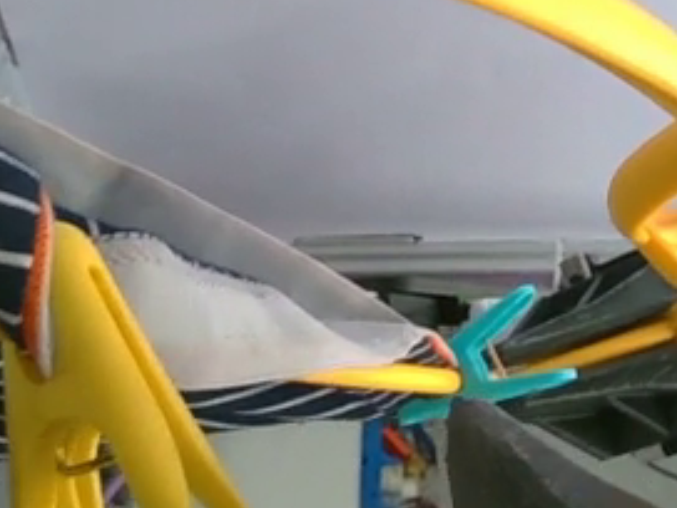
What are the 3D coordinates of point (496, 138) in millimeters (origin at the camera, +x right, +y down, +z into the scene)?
(121, -90, 760)

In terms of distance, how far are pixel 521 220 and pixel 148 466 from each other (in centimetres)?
72.5

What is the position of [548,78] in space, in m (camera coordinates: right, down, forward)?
(0.152, -0.128, 0.719)

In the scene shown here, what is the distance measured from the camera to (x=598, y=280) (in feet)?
1.153

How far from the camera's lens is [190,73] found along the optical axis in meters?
0.731

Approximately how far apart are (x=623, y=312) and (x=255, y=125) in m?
0.494

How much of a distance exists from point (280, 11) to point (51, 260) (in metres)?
0.590

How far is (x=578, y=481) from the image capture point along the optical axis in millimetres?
107

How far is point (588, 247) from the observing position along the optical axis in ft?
2.712

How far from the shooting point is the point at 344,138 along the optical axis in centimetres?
76.9

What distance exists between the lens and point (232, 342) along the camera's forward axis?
0.545 ft

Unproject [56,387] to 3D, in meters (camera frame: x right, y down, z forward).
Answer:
(-0.037, 0.017, 0.125)

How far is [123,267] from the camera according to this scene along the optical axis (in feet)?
0.484

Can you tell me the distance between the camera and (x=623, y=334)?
1.018 feet

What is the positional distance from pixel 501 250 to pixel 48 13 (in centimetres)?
41.1

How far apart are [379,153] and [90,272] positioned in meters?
0.660

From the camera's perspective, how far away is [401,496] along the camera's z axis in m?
2.786
